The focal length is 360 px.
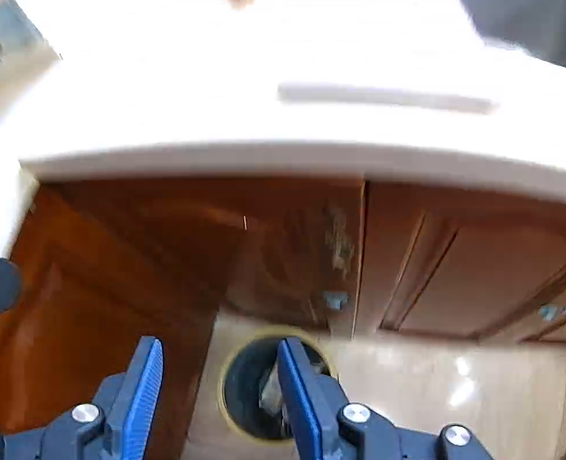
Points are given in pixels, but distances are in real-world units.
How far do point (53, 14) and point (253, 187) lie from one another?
15.75 inches

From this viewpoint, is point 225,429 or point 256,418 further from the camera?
point 225,429

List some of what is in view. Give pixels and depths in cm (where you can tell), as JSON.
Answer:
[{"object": "board", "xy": [385, 97], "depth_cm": 22.1}, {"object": "trash", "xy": [270, 390]}]

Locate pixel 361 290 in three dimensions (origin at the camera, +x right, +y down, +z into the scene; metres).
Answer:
(0.117, 0.086, 0.507)

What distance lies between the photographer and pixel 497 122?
0.663 ft

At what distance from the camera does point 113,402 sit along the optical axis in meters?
0.07

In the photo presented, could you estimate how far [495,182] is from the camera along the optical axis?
211 millimetres

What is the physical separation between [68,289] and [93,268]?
5.5 centimetres

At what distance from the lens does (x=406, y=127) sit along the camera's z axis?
0.21m

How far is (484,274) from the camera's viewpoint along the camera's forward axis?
1.285 feet

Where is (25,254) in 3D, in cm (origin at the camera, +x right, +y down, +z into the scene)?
(-28.8, 2.4, 32.0)

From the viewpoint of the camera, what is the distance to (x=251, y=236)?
1.279ft

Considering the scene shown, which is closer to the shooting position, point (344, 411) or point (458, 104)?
point (344, 411)

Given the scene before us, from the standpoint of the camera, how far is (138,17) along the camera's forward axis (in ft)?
1.23

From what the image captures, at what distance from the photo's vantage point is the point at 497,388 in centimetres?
72.5

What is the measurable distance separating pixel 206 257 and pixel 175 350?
321mm

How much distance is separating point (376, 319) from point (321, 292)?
0.669 feet

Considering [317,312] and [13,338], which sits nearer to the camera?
[13,338]
